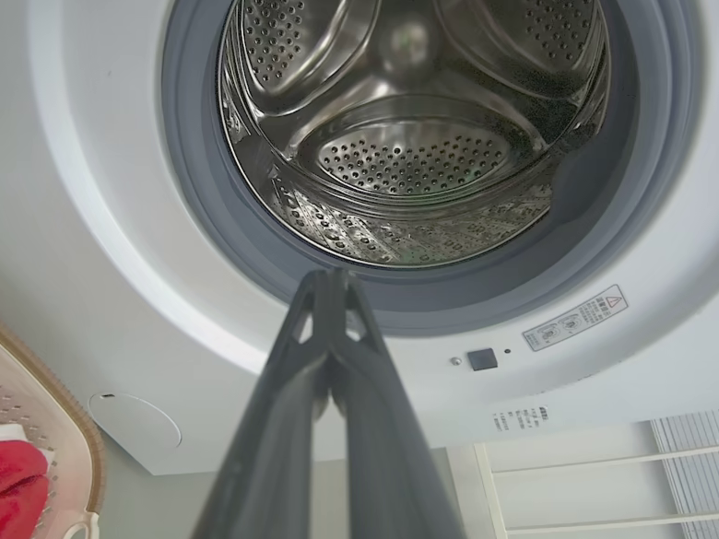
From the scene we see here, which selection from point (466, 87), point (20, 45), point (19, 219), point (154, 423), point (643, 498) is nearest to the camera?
point (20, 45)

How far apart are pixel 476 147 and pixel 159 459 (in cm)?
61.9

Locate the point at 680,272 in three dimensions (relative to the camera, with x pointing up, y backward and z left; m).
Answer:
(-0.002, -0.338, -0.233)

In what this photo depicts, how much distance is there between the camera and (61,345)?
1.476 feet

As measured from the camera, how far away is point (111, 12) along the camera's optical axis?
27.7 cm

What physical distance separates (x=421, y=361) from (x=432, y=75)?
1.376ft

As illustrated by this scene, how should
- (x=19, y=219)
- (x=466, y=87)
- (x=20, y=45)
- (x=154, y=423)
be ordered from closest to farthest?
(x=20, y=45) < (x=19, y=219) < (x=154, y=423) < (x=466, y=87)

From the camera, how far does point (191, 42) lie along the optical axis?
28.4 cm

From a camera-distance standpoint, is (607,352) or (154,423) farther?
(154,423)

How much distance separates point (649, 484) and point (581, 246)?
2351mm

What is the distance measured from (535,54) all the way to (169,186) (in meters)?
0.506

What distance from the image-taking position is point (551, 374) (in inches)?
15.89

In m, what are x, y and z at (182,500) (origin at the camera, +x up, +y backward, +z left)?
(-0.338, -0.658, 0.258)

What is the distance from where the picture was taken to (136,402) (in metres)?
0.489

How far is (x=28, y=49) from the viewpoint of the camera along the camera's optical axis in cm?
27.6

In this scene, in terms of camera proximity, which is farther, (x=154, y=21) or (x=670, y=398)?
(x=670, y=398)

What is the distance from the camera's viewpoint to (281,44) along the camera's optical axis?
64.3 centimetres

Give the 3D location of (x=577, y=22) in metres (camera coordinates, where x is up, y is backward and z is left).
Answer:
(0.307, -0.564, -0.270)

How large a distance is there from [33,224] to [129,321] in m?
0.115

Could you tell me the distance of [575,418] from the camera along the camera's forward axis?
420mm

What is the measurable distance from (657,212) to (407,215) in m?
0.459

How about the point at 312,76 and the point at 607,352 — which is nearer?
the point at 607,352

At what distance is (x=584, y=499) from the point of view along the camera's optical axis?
216.4 cm
